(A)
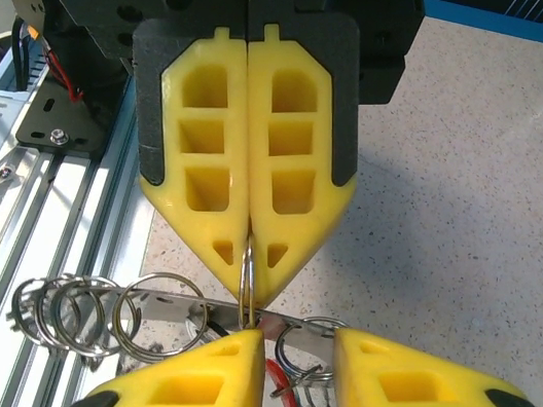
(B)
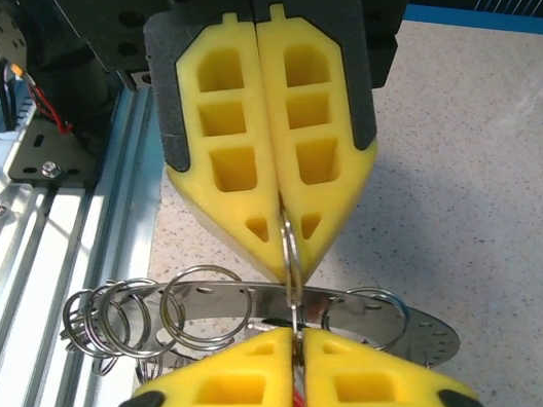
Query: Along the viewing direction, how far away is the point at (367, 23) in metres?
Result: 0.132 meters
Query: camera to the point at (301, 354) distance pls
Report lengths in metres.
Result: 0.083 meters
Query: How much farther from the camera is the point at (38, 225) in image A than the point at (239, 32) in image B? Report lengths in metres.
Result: 0.220 meters
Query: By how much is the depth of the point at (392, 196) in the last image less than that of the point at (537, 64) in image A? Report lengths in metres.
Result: 0.183 meters
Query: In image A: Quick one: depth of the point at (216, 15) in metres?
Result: 0.096 meters
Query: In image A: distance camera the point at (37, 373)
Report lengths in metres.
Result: 0.267 meters
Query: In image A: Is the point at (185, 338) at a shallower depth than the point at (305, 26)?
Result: nope
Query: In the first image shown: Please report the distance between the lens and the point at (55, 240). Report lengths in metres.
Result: 0.314 meters
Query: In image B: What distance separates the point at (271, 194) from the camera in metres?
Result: 0.095 meters
